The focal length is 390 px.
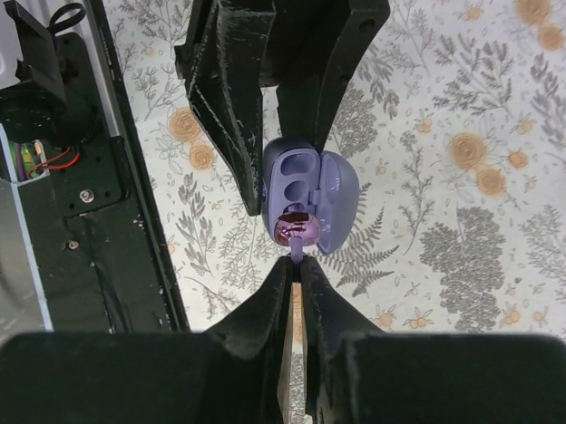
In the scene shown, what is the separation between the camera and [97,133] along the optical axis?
1.408 ft

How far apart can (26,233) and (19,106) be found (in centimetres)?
17.2

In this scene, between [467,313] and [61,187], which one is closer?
[467,313]

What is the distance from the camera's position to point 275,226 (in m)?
0.220

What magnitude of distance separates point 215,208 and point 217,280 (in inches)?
2.97

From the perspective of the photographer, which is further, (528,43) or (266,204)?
(528,43)

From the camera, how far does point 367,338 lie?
0.033 metres

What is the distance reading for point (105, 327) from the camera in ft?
1.345

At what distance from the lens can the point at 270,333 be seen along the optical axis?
0.076 metres

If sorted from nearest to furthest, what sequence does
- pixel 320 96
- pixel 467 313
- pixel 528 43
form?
pixel 320 96, pixel 467 313, pixel 528 43

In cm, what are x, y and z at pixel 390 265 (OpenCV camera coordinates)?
(11.2, 5.6, 40.3)

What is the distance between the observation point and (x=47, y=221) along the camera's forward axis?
1.400 ft

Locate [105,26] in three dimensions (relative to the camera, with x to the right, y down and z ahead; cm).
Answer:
(-20.0, -21.0, 45.2)

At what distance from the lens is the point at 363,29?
0.573 ft

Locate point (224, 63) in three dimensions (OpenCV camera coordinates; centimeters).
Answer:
(-2.4, -6.3, 16.7)

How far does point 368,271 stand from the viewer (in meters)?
0.403

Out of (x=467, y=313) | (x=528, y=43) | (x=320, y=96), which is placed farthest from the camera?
(x=528, y=43)

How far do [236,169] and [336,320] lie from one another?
16.1 centimetres

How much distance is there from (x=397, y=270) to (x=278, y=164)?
0.253 m

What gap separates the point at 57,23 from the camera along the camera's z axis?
1.475 feet

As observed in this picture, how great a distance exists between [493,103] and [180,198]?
353 millimetres

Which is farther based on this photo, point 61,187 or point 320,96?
point 61,187

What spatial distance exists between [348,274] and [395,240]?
0.196 feet
